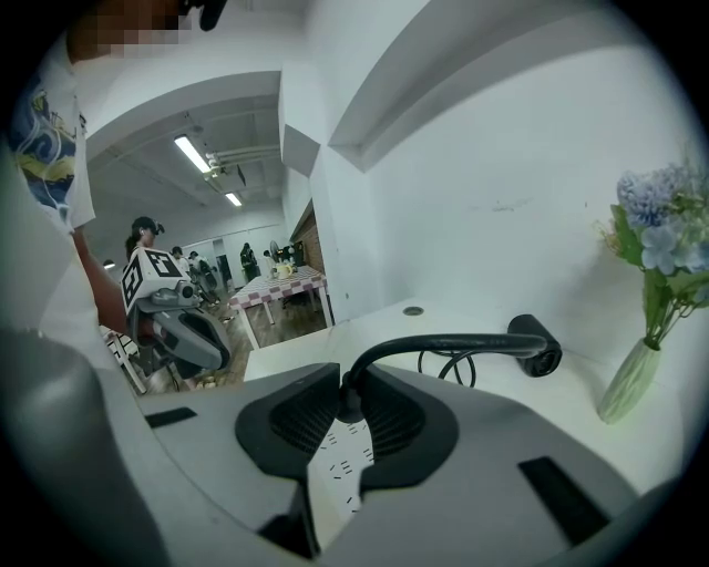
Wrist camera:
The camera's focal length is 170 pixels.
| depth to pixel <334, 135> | 60.0 cm |
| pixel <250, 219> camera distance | 464.2 cm |
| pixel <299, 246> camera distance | 329.9 cm |
